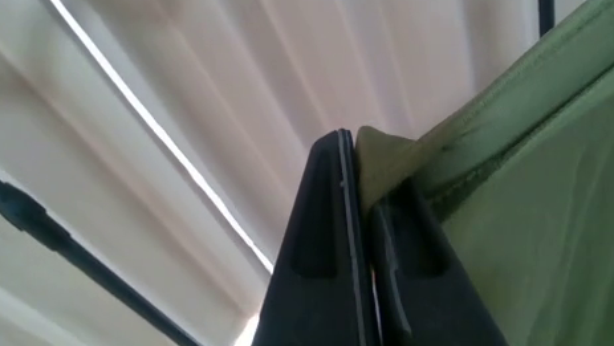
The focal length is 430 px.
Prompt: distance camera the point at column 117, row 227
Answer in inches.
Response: Roughly 32.8in from the viewpoint.

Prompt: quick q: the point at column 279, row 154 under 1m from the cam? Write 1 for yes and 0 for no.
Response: 1

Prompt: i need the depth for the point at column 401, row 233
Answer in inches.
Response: Roughly 3.6in from the viewpoint.

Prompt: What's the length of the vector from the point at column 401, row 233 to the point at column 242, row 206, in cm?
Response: My estimate is 82.4cm.

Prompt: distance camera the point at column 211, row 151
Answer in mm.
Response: It's 804mm away.

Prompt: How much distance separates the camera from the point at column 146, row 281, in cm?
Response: 91.6cm or so.

